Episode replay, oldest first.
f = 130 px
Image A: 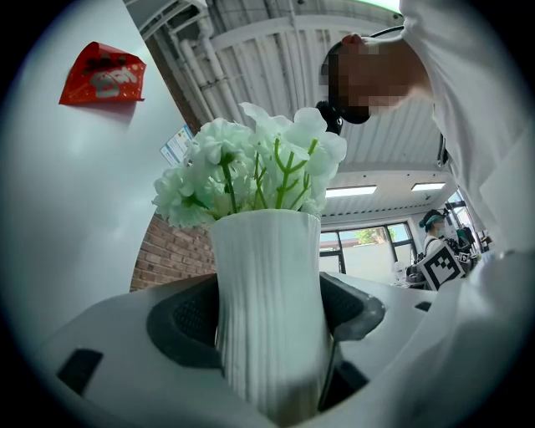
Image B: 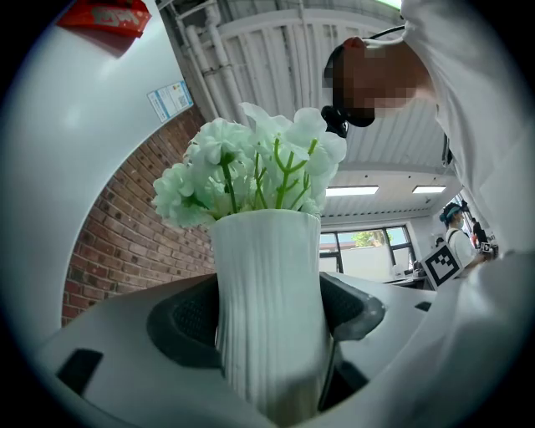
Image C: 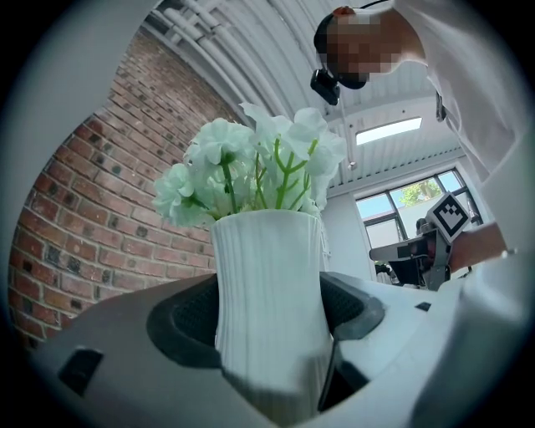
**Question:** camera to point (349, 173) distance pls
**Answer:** about 251.8 centimeters

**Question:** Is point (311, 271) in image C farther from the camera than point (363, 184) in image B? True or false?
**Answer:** false

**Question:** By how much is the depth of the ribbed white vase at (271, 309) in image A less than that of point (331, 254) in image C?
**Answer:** 233.9 centimeters

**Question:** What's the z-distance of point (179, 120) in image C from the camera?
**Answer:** about 53.9 centimeters

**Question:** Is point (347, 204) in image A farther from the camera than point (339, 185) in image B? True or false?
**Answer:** true

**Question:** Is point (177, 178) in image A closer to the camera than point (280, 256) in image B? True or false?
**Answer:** false

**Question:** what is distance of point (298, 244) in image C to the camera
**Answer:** about 6.3 centimeters

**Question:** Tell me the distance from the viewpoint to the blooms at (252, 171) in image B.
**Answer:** about 9.4 centimeters

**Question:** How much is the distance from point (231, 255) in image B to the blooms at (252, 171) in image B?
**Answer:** about 6.2 centimeters

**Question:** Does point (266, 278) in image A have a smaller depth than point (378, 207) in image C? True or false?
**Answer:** true

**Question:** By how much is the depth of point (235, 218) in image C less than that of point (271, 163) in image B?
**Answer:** 2.8 centimeters

